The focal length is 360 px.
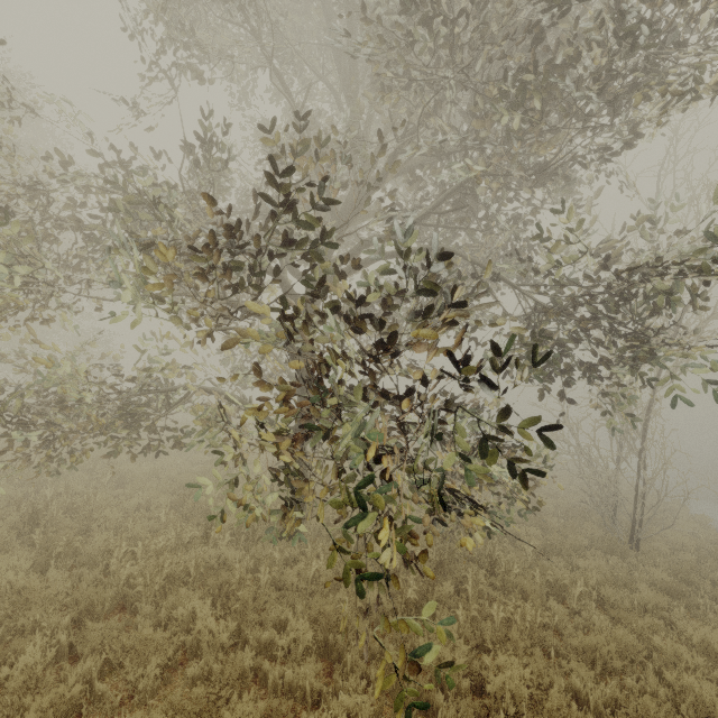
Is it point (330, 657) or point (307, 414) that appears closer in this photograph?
point (307, 414)

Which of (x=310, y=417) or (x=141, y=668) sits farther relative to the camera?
(x=141, y=668)

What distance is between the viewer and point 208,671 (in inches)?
178

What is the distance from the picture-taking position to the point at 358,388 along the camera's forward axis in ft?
11.1

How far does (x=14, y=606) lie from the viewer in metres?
5.15

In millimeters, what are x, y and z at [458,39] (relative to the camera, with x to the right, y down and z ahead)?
(1400, -4501, 5062)

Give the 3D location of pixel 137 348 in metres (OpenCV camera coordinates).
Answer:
(-3.96, -0.19, 6.41)

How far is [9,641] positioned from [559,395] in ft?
30.9

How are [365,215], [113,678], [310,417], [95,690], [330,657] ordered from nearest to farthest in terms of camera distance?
[310,417] → [95,690] → [113,678] → [330,657] → [365,215]

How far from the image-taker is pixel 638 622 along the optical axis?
250 inches

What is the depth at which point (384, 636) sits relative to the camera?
586cm

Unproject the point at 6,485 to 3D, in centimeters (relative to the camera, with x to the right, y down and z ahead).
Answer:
(-822, 294, 836)

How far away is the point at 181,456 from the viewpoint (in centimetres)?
1404

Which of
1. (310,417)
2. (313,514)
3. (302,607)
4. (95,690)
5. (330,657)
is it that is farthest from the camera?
(313,514)

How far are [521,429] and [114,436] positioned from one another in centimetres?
811

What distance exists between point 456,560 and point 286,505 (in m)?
5.69

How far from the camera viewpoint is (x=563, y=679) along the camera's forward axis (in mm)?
5238

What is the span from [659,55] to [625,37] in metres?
0.49

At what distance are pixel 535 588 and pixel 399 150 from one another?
29.7 feet

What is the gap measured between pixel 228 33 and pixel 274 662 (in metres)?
13.3

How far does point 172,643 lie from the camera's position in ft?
16.4

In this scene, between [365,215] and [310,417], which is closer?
[310,417]

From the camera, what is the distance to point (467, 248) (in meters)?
8.31
